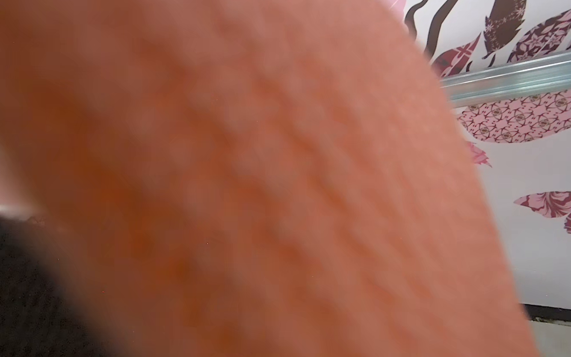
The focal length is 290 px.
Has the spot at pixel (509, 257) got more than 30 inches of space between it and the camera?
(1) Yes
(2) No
2
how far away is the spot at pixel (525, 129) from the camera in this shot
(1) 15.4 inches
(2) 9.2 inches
1
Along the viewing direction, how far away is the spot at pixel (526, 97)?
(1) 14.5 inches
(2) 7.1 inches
1
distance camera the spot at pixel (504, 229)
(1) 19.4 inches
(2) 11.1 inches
1
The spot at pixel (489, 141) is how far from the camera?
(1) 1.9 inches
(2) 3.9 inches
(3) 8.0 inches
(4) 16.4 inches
4
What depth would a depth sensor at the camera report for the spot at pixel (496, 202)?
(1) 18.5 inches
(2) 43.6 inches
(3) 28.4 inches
1
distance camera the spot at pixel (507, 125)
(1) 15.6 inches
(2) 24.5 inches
1
